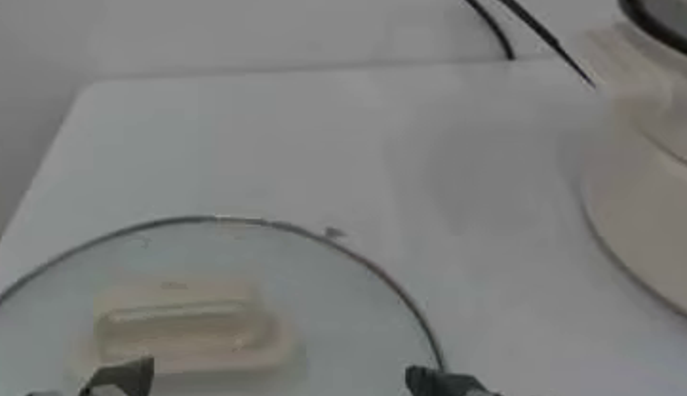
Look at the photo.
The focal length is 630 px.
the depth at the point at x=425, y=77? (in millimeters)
660 mm.
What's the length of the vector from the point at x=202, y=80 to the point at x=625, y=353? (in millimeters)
457 mm.
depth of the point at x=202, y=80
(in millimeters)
643 mm.
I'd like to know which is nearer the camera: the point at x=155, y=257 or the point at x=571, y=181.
The point at x=155, y=257.
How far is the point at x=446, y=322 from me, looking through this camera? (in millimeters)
384 mm.
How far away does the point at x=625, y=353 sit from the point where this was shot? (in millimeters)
371 mm.
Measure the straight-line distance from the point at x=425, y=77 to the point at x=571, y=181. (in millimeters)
206 mm.
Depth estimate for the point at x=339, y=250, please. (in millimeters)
417 mm.
